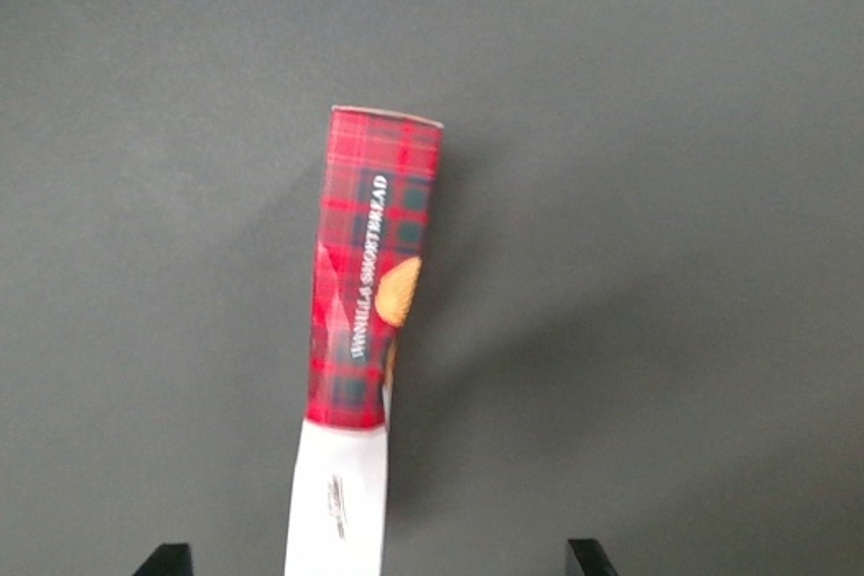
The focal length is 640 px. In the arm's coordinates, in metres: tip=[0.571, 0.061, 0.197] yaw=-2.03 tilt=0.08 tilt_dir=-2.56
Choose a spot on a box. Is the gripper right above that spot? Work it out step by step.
Box: pixel (362, 334)
Going straight down, the gripper lands at: (373, 419)
Gap right in the picture ≈ -0.003 m
Gap up in the picture ≈ 0.035 m
Picture right, in the arm's axes = (cos(yaw), sin(yaw)) = (cos(-2.03), sin(-2.03)) = (-0.443, -0.896)
Picture up, in the arm's axes = (-sin(yaw), cos(yaw)) = (0.896, -0.443)
Move = gap right * picture right + gap up * picture up = -0.003 * (-0.443, -0.896) + 0.035 * (0.896, -0.443) = (0.033, -0.013) m
New position = tip + move = (0.571, 0.061) + (0.033, -0.013) = (0.604, 0.048) m
Length of the move = sqrt(0.033^2 + (-0.013)^2) = 0.035 m
Lined up (within 0.02 m)? 0.035 >= 0.02, so no
